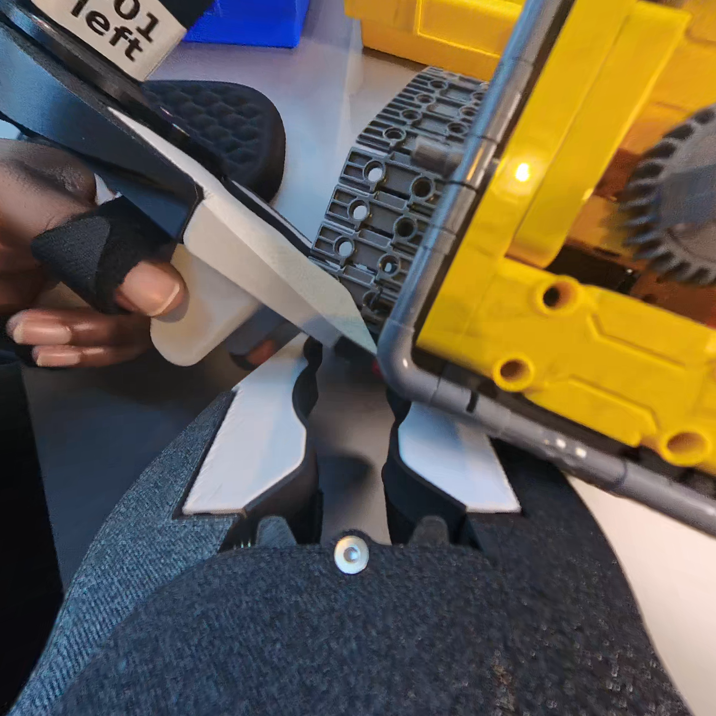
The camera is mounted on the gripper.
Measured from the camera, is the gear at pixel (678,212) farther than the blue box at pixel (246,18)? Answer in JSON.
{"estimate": false}

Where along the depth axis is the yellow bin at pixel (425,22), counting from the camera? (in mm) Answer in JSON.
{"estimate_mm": 234}

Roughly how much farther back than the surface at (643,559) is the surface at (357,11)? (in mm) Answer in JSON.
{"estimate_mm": 102}

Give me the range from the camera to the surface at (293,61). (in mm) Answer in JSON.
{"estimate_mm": 272}

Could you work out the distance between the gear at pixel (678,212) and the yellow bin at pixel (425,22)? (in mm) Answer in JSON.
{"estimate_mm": 299}

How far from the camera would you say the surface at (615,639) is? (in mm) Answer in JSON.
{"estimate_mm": 46}

